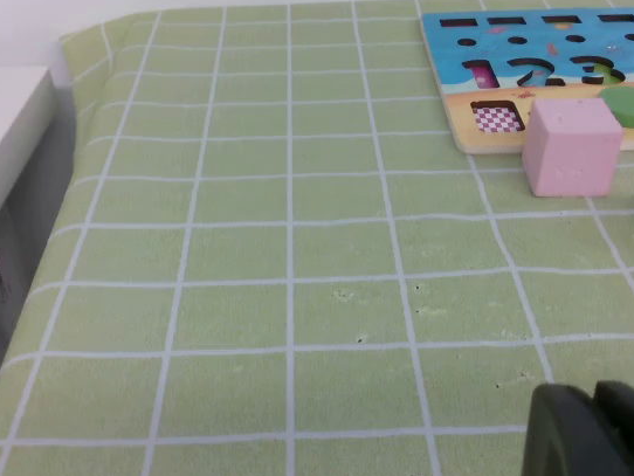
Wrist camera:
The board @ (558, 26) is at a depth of 50.5 centimetres.
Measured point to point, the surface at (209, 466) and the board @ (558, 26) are 40.1 centimetres apart.
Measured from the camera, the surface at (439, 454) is 24.8 centimetres away.
